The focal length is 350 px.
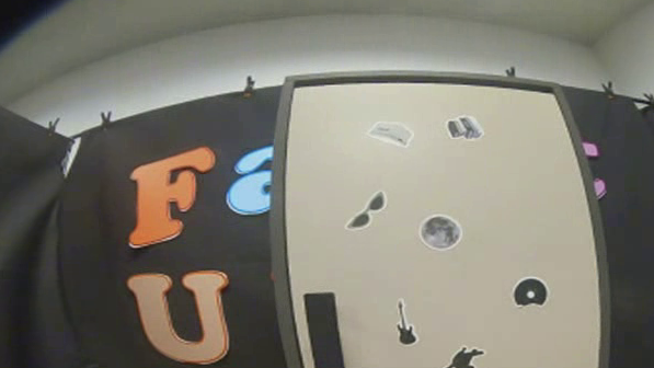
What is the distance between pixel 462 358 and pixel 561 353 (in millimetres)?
108

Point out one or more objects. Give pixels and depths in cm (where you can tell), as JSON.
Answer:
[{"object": "tall cabinet", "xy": [442, 297]}, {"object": "dark vertical handle", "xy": [325, 341], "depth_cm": 29.2}]

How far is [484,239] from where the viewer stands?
30.7 cm

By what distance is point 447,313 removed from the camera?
0.289 m

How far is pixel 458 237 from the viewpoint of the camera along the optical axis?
31.1 cm

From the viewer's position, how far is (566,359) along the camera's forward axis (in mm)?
248

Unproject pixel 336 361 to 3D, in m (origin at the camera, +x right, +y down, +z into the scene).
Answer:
(0.001, 0.182, 0.283)

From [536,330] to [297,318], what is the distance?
0.769 feet

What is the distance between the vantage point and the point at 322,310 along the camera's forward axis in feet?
0.997

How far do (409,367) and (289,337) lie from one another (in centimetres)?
11.8

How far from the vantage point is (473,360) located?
270mm

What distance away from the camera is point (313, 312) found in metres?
0.304

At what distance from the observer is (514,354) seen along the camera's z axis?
26.3cm

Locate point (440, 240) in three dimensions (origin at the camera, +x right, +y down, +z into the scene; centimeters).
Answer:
(10.6, 5.9, 31.3)
